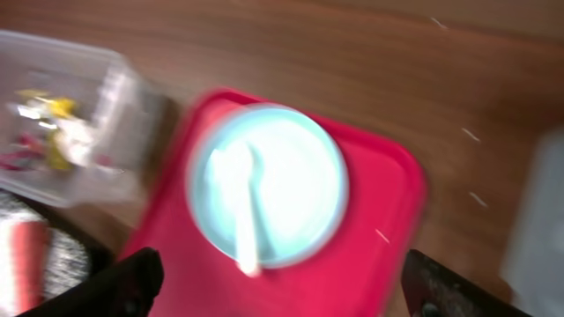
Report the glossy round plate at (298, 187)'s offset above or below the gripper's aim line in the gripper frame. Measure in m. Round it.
The gripper should go 0.10 m down.
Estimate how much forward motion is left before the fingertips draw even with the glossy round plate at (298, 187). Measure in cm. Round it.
Estimated 22 cm.
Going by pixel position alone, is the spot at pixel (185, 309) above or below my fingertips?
In the image, the spot at pixel (185, 309) is below the fingertips.
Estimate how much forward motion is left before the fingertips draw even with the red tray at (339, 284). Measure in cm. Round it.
Estimated 15 cm.
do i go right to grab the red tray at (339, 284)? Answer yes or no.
Yes.
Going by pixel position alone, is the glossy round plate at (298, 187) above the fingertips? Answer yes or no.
Yes.
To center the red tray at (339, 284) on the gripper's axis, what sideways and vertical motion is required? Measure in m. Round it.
Go 0.07 m right and 0.18 m down.
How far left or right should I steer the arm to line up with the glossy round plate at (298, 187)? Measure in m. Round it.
My estimate is 0.02 m right.
